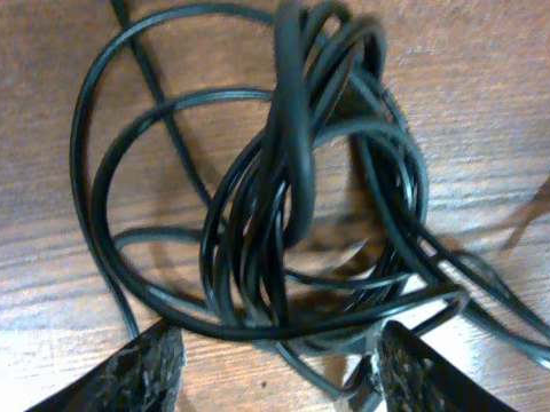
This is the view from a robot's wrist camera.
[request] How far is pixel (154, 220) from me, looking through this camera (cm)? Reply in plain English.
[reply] From the viewpoint of this photo, pixel (154, 220) is 13.1 cm away.
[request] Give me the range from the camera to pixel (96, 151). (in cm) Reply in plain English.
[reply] The camera sees pixel (96, 151) at a depth of 12.5 cm.
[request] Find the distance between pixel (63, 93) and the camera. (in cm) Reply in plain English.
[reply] The distance from the camera to pixel (63, 93) is 12.1 cm.
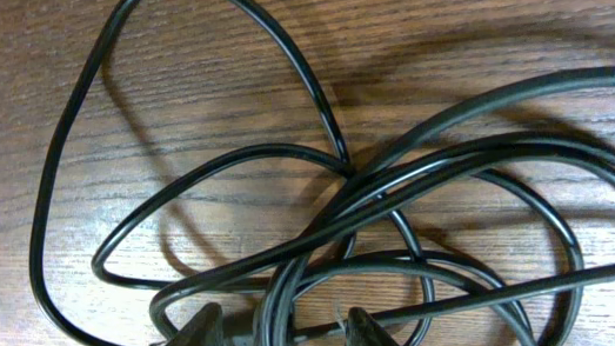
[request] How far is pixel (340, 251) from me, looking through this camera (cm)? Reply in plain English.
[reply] From the viewpoint of this photo, pixel (340, 251) is 12.1 cm away.
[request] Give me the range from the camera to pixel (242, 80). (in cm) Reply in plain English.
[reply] The camera sees pixel (242, 80) at a depth of 10.8 cm.
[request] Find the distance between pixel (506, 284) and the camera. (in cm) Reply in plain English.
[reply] The distance from the camera to pixel (506, 284) is 11.7 cm.
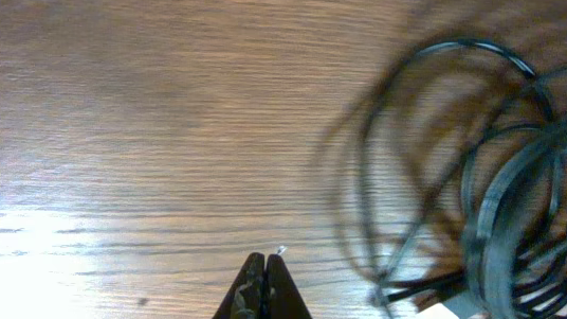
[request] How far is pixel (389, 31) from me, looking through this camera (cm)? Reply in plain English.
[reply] From the viewpoint of this photo, pixel (389, 31) is 12.1 cm away.
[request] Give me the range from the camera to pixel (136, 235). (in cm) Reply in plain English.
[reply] The camera sees pixel (136, 235) at a depth of 14.1 cm.
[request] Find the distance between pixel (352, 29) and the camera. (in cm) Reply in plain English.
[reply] The distance from the camera to pixel (352, 29) is 12.0 cm.
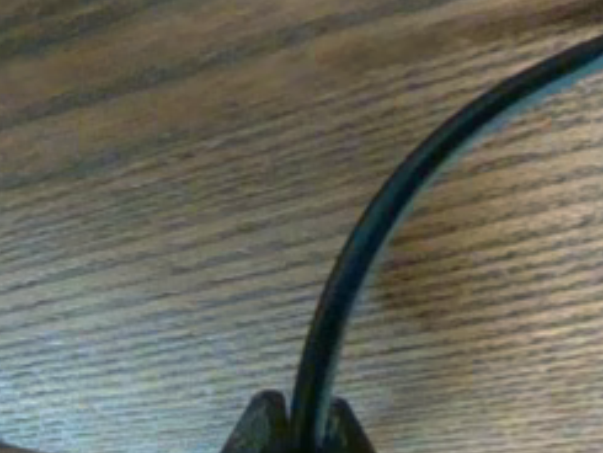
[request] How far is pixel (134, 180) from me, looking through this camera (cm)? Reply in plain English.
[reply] From the viewpoint of this photo, pixel (134, 180) is 11.7 cm away.
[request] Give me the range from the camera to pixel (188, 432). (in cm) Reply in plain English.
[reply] The camera sees pixel (188, 432) at a depth of 12.7 cm.
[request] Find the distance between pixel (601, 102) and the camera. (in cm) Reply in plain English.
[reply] The distance from the camera to pixel (601, 102) is 9.1 cm.
